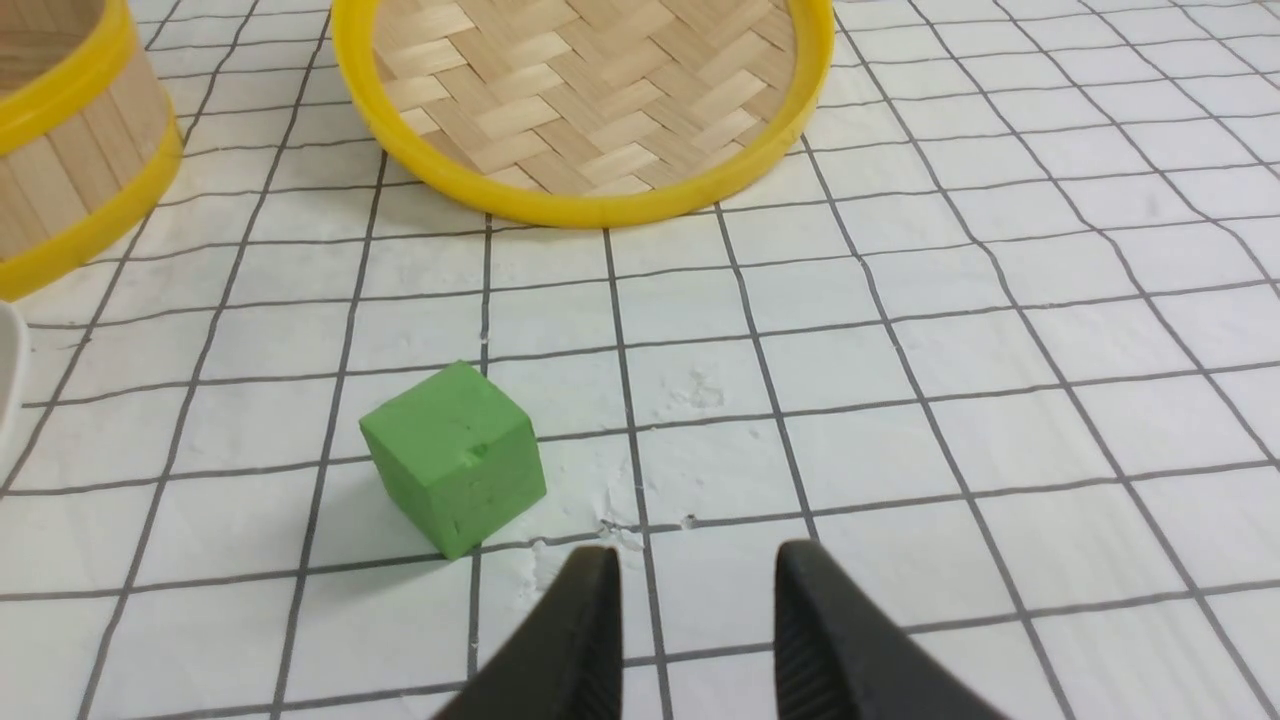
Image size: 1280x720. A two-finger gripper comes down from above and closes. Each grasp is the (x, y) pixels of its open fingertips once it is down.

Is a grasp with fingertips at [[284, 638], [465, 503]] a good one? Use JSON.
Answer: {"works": false, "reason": "finger_hits_object"}

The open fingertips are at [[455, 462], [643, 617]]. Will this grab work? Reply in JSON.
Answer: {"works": false, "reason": "finger_hits_object"}

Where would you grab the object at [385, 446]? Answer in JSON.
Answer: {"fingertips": [[374, 539], [540, 432]]}

